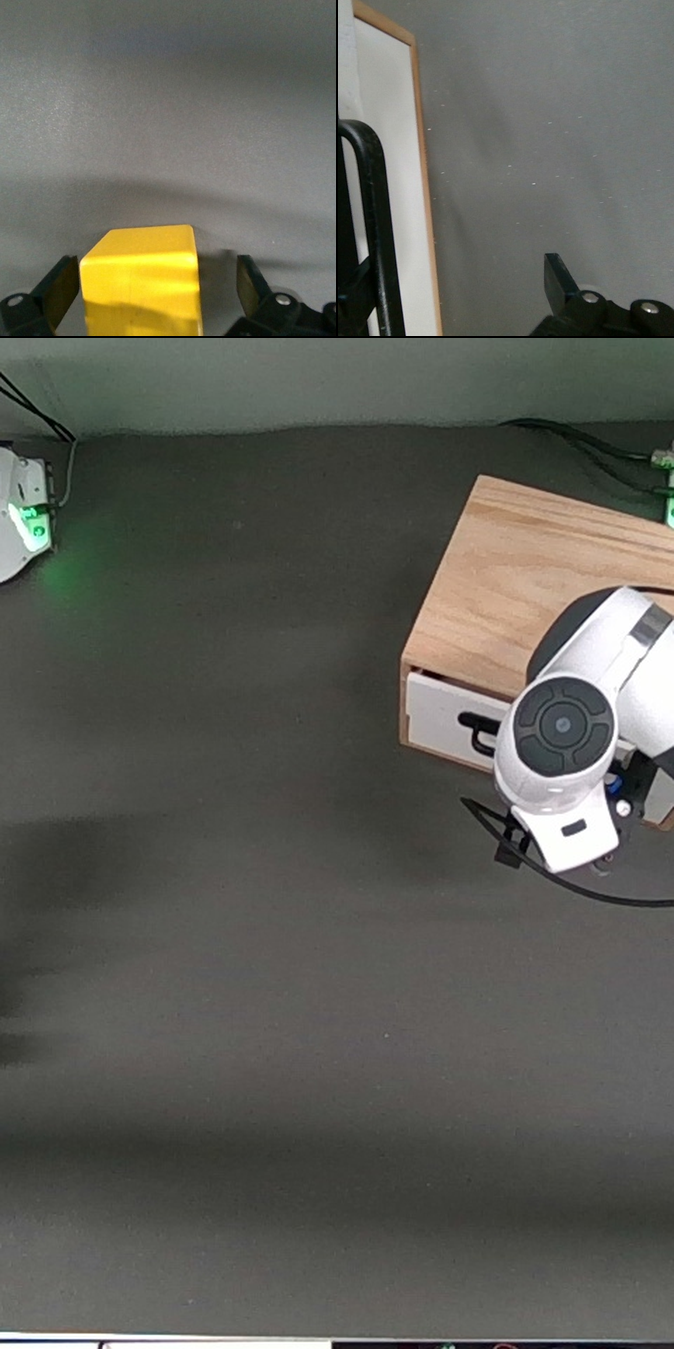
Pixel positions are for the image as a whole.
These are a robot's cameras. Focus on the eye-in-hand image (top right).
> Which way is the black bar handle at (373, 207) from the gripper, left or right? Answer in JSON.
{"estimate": "left"}
